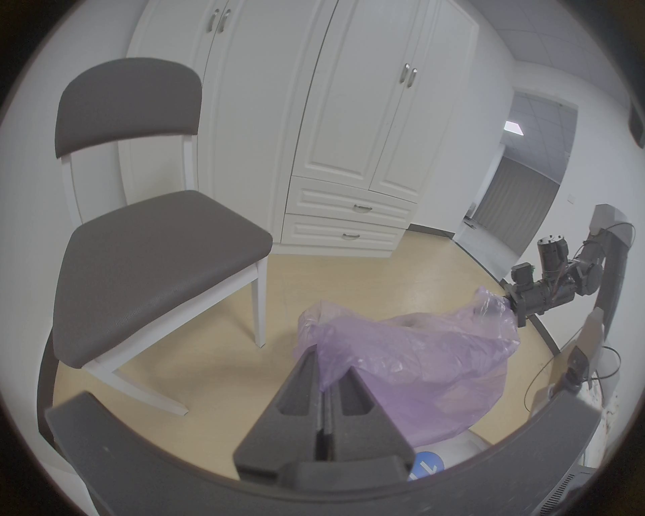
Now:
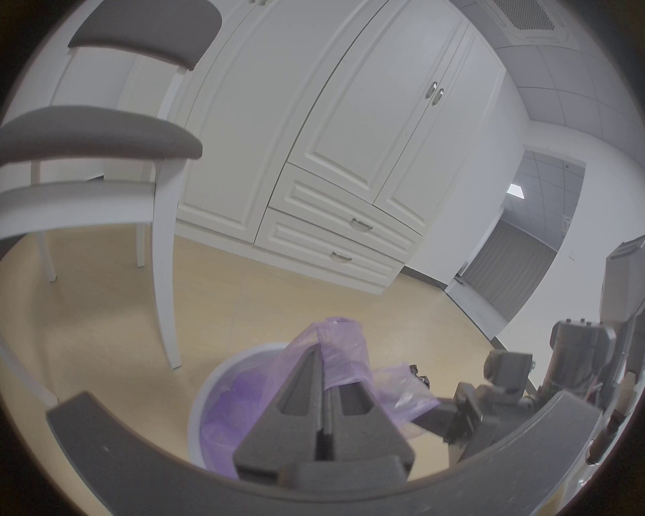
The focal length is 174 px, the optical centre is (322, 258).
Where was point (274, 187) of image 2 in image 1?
[287, 198]
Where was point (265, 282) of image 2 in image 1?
[298, 270]
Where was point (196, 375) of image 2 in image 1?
[276, 346]
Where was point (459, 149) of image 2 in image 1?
[440, 121]
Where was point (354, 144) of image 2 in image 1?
[343, 145]
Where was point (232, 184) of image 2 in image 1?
[252, 204]
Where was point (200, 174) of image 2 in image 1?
[223, 203]
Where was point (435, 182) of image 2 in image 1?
[421, 156]
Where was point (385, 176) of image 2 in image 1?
[375, 164]
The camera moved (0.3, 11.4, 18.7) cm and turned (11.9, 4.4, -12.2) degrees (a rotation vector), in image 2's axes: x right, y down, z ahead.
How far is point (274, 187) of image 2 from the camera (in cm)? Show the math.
Match in image 1: (287, 198)
Lens distortion: small
With the camera's turn undone = (287, 198) rotated by (-11.9, -4.4, 12.2) degrees = (284, 228)
Parallax in y = 228 - 187 = 41 px
Pixels from centre = 228 - 258 = -30 px
Depth = (focal length · move down - pixels from centre · move ahead) / parallax = (174 · 11.4 - (-30) · 18.7) / 41 = (1983.6 - (-561)) / 41 = 2544.6 / 41 = 62.1 cm
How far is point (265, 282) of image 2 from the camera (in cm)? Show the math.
Match in image 1: (298, 270)
Lens distortion: small
With the camera's turn undone = (298, 270) rotated by (-11.9, -4.4, 12.2) degrees = (277, 300)
Parallax in y = 300 - 282 = 18 px
Pixels from centre = 300 - 258 = 42 px
Depth = (focal length · move down - pixels from centre · move ahead) / parallax = (174 · 11.4 - 42 · 18.7) / 18 = (1983.6 - 785.4) / 18 = 1198.2 / 18 = 66.6 cm
